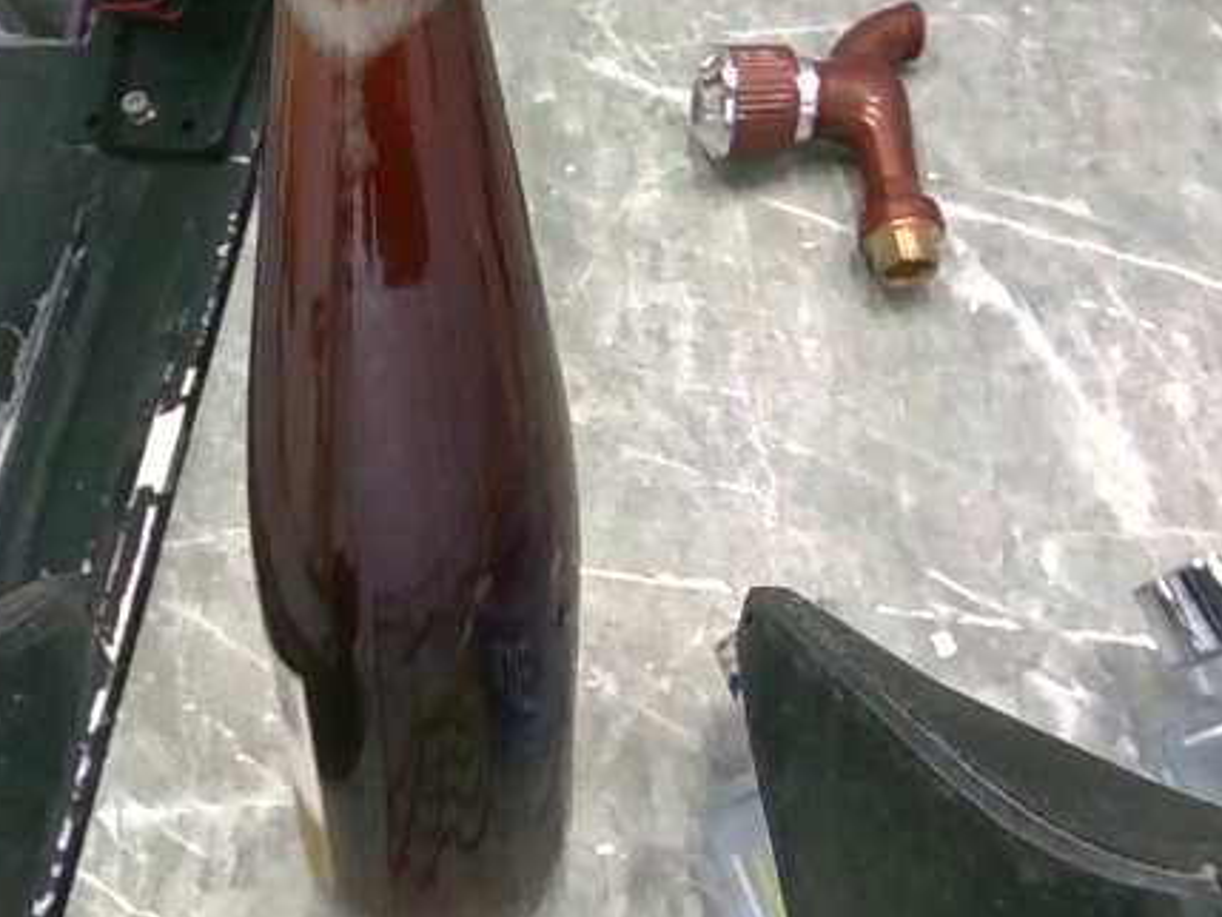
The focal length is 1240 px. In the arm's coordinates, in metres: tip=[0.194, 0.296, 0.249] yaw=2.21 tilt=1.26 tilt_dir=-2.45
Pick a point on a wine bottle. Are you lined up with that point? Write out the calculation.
Wine bottle: pixel (411, 454)
Where the gripper would land if it went straight down: (536, 782)
Offset right in the picture ≈ -0.015 m
Offset up in the picture ≈ 0.051 m
Picture right, in the arm's axes = (cos(yaw), sin(yaw)) = (cos(2.21), sin(2.21)) = (-0.597, 0.803)
Picture up, in the arm's axes = (-sin(yaw), cos(yaw)) = (-0.803, -0.597)
Move = offset right · picture right + offset up · picture up = -0.015 · (-0.597, 0.803) + 0.051 · (-0.803, -0.597) = (-0.032, -0.042) m
New position = tip + move = (0.194, 0.296) + (-0.032, -0.042) = (0.162, 0.254) m
Length of the move = √((-0.032)² + (-0.042)²) = 0.053 m
Lined up (within 0.02 m)? 0.053 ≥ 0.02, so no
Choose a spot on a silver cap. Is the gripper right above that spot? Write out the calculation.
Silver cap: pixel (1217, 602)
Where the gripper would land if it went straight down: (536, 782)
Offset right in the picture ≈ 0.166 m
Offset up in the picture ≈ 0.042 m
Picture right, in the arm's axes = (cos(yaw), sin(yaw)) = (cos(2.21), sin(2.21)) = (-0.597, 0.803)
Picture up, in the arm's axes = (-sin(yaw), cos(yaw)) = (-0.803, -0.597)
Move = offset right · picture right + offset up · picture up = 0.166 · (-0.597, 0.803) + 0.042 · (-0.803, -0.597) = (-0.133, 0.108) m
New position = tip + move = (0.194, 0.296) + (-0.133, 0.108) = (0.061, 0.404) m
Length of the move = √((-0.133)² + 0.108²) = 0.171 m
Lined up (within 0.02 m)? 0.171 ≥ 0.02, so no
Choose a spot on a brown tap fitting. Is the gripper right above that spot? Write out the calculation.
Brown tap fitting: pixel (781, 98)
Where the gripper would land if it went straight down: (536, 782)
Offset right in the picture ≈ 0.082 m
Offset up in the picture ≈ 0.228 m
Picture right, in the arm's axes = (cos(yaw), sin(yaw)) = (cos(2.21), sin(2.21)) = (-0.597, 0.803)
Picture up, in the arm's axes = (-sin(yaw), cos(yaw)) = (-0.803, -0.597)
Move = offset right · picture right + offset up · picture up = 0.082 · (-0.597, 0.803) + 0.228 · (-0.803, -0.597) = (-0.232, -0.070) m
New position = tip + move = (0.194, 0.296) + (-0.232, -0.070) = (-0.038, 0.226) m
Length of the move = √((-0.232)² + (-0.070)²) = 0.242 m
Lined up (within 0.02 m)? 0.242 ≥ 0.02, so no
